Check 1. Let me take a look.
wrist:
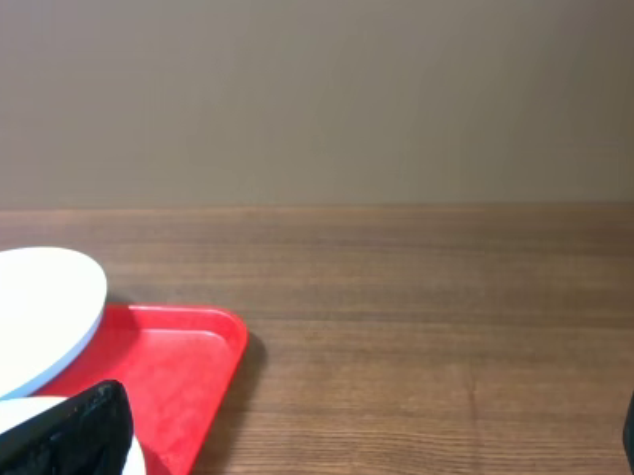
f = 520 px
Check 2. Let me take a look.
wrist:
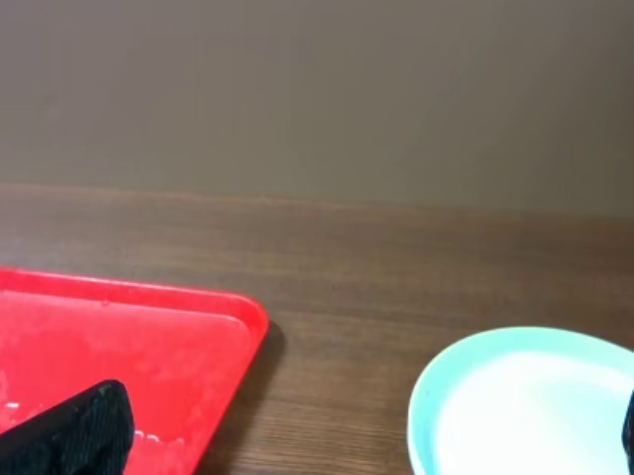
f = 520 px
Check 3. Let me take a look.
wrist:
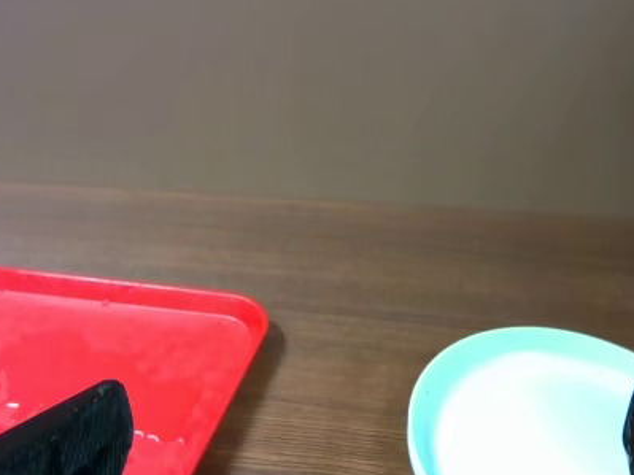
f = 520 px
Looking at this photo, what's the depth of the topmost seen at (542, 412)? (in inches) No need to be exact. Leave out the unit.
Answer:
12
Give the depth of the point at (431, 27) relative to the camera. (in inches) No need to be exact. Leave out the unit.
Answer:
21
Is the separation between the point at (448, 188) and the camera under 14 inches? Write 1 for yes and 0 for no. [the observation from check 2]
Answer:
0
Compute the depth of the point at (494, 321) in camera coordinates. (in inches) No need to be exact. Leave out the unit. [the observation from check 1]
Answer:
16
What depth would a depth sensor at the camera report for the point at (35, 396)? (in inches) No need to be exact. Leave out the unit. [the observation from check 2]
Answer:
14
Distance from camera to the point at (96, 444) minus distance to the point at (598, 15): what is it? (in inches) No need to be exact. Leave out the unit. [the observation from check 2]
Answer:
-16
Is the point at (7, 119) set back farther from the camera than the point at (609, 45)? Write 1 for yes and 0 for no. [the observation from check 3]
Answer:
1
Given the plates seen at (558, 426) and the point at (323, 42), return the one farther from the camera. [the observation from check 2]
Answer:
point at (323, 42)
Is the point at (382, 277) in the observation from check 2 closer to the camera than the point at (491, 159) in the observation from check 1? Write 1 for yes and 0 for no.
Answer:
1
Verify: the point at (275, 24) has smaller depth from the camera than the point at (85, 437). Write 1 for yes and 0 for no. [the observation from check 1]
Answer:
0
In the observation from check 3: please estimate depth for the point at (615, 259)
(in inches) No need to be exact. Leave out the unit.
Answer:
19
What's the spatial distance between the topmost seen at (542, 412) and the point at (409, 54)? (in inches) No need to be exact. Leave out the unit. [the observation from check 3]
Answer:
15
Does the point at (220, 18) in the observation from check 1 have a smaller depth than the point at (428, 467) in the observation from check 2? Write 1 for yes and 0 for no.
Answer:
0
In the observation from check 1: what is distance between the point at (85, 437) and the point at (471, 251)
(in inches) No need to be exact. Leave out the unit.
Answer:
18
